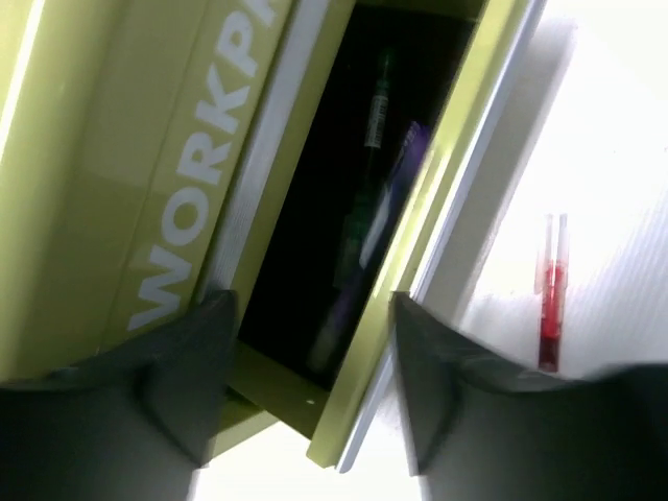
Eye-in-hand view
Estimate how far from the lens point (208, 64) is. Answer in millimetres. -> 108 mm
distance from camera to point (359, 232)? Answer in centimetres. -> 23.7 cm
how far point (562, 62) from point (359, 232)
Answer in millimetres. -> 145 mm
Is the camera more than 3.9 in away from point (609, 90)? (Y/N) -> Y
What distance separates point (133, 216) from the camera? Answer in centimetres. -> 10.5 cm
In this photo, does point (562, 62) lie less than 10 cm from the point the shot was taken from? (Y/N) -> N
